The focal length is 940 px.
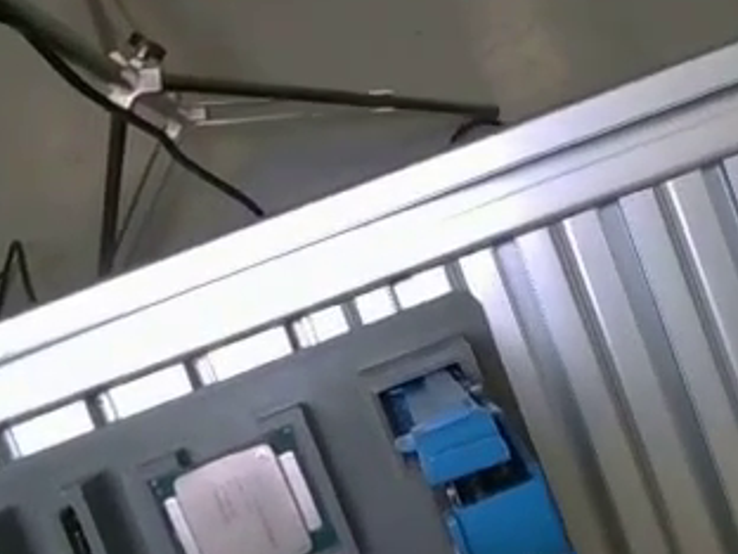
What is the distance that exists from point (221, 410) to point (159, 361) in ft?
0.101

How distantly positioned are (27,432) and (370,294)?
14.0 centimetres

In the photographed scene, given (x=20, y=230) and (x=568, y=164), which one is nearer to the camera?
(x=568, y=164)

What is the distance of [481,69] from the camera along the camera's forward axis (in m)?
1.194

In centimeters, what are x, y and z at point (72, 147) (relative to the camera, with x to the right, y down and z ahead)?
(-38.1, -16.5, 121.9)

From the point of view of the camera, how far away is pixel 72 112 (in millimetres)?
1222

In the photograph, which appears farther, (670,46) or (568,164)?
(670,46)

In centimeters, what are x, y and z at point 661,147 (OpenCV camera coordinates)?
(11.0, -4.8, 35.1)

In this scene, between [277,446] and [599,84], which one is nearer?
[277,446]

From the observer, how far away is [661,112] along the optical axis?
35.2 centimetres

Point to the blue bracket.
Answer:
(476, 477)

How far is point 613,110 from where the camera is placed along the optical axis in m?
0.353

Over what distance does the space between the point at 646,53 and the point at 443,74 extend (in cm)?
25.8

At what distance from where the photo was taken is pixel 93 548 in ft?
1.057

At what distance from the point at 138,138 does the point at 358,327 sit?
0.934 meters

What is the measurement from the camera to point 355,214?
13.84 inches

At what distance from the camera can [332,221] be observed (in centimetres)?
35.2

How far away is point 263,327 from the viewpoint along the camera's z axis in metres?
0.352
